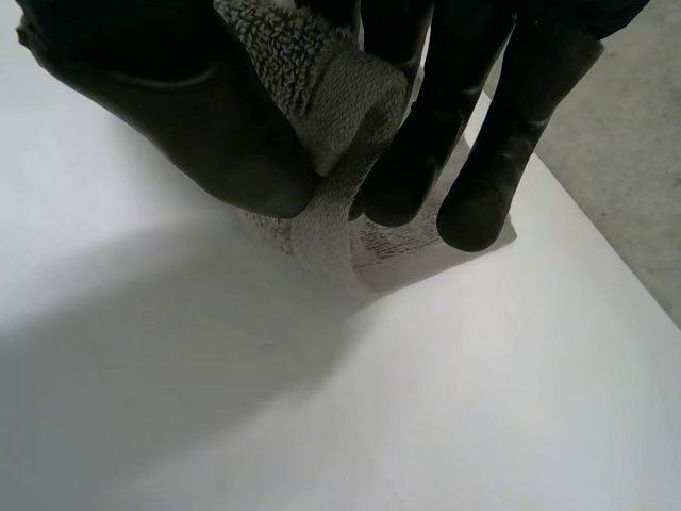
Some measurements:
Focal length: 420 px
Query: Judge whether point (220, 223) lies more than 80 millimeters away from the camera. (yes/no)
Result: Yes.
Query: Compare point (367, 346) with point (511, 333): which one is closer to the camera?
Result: point (367, 346)
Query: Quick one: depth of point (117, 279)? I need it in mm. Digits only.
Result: 153
